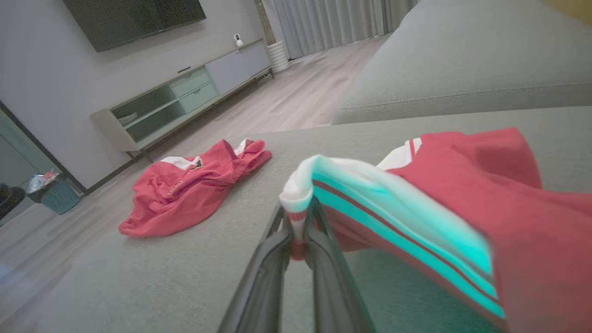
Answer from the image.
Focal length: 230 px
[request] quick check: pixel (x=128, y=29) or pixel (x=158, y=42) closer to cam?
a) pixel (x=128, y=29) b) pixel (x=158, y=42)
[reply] a
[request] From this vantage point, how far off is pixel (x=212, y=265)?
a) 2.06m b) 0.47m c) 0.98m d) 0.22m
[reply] d
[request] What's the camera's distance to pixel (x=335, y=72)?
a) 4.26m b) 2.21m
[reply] b
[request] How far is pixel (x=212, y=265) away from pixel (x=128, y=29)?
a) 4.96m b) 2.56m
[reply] b
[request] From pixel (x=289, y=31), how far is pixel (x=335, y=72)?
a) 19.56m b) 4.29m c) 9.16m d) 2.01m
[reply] d
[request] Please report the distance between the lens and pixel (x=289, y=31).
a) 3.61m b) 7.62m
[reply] a
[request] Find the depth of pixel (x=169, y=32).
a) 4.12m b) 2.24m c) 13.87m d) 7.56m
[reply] b
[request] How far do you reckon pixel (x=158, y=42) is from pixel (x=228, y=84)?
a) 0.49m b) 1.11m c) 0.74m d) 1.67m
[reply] c
